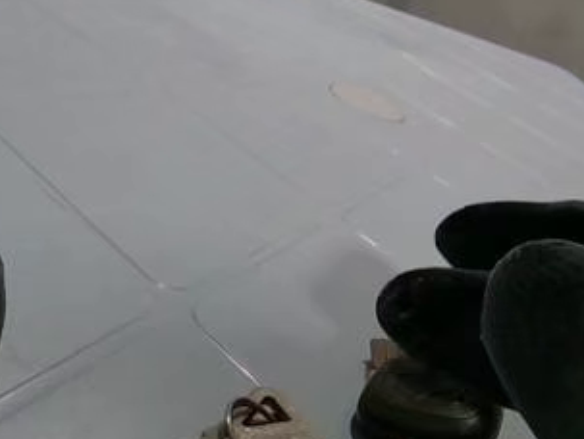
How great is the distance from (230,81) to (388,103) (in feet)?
0.419

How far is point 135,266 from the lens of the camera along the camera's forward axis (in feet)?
0.724

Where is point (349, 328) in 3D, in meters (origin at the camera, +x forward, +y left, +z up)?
(0.239, -0.017, -0.032)

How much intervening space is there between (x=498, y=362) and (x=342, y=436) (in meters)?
0.094

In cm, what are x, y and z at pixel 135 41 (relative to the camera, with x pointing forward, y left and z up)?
(41.5, 8.4, 9.6)

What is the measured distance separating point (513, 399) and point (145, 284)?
0.132 m

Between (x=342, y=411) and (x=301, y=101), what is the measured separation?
0.257 m

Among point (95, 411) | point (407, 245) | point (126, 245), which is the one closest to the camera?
point (95, 411)

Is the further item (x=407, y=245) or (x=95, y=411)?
(x=407, y=245)

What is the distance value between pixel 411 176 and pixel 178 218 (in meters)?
0.165

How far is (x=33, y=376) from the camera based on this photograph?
0.166m

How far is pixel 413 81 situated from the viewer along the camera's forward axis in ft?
1.906

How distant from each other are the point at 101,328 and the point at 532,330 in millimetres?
120

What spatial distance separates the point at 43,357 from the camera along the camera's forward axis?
6.79 inches

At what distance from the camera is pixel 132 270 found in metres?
0.219

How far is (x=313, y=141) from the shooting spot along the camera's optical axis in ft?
1.245

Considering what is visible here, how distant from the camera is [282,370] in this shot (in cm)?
20.5

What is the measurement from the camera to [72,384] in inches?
6.65

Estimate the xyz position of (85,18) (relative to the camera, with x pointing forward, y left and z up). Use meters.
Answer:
(0.421, 0.113, 0.111)

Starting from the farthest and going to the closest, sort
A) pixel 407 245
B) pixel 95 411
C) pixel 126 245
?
pixel 407 245, pixel 126 245, pixel 95 411

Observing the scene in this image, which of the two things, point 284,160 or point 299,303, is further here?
point 284,160

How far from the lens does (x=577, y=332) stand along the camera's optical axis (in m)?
0.089

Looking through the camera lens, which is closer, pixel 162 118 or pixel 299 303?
pixel 299 303
